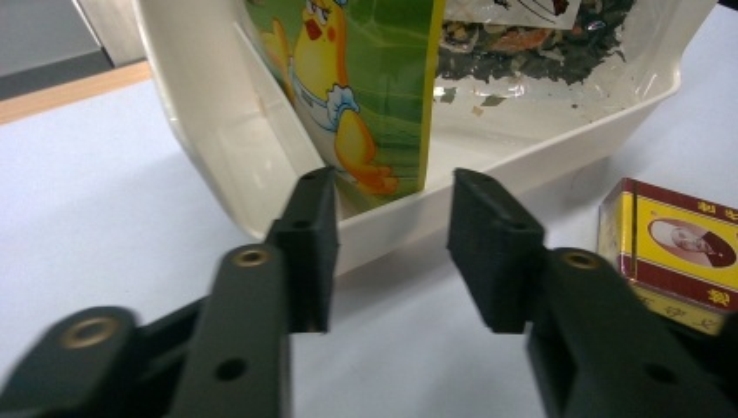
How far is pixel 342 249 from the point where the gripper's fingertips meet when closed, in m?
0.04

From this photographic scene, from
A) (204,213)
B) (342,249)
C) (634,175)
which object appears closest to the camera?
(342,249)

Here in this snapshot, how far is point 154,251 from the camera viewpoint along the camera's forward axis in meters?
0.18

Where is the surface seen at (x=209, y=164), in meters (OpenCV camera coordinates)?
(-0.045, -0.013, 0.108)

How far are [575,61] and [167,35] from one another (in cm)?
19.3

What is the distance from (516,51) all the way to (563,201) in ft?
0.27

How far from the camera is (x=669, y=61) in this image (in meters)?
0.19

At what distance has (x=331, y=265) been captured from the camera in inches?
3.78

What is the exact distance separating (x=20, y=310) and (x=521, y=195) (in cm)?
24.2

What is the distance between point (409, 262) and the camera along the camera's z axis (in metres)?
0.18

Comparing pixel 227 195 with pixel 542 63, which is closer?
pixel 227 195

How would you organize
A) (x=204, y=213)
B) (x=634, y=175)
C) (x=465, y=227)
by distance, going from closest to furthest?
(x=465, y=227), (x=204, y=213), (x=634, y=175)

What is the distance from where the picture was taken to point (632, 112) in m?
0.17

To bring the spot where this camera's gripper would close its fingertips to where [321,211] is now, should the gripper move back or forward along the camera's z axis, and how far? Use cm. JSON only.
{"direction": "back", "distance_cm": 2.3}

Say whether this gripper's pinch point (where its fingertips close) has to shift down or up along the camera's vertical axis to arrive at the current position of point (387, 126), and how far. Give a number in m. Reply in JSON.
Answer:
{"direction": "up", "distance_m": 0.033}

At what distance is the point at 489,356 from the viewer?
15.3 cm

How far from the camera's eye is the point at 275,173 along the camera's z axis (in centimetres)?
20.7

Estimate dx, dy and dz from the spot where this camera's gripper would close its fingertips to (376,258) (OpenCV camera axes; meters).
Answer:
(-0.006, 0.017, 0.067)

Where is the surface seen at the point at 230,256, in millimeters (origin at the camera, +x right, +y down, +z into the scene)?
(-28, 10, 77)

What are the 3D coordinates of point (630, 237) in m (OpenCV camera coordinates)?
(0.114, 0.013, 0.161)

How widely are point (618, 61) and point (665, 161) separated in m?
0.08

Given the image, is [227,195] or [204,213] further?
[204,213]

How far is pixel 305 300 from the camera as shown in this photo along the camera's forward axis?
0.09 m

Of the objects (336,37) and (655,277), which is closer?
(336,37)

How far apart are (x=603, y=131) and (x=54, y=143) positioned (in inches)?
11.80

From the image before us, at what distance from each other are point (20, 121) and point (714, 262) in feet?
1.25

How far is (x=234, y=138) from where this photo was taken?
218 millimetres
